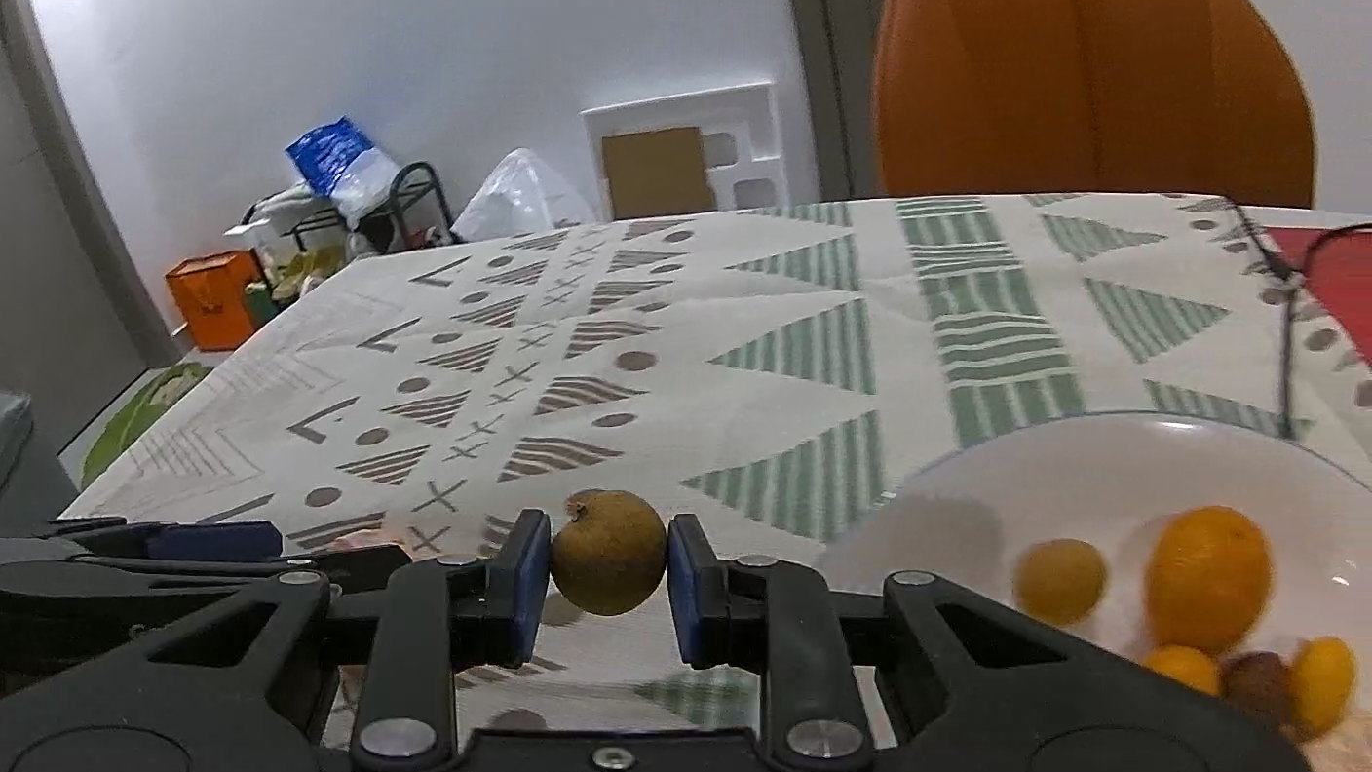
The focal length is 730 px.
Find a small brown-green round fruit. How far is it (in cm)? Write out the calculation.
Position in the image: (611, 553)
Edge pixels: (603, 614), (613, 491)
Span in pixels = √((613 − 603)² + (614 − 491)²) = 123 px
True span ≈ 2.3 cm
Distance from the camera = focal length × true span / span in pixels = 730 × 2.3 / 123 = 13.7 cm
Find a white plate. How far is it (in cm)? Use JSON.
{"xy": [1098, 478], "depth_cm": 18.0}
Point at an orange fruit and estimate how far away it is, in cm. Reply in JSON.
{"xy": [1206, 574], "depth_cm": 13.3}
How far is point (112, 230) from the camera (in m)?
2.251
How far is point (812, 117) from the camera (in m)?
1.562
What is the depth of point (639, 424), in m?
0.306
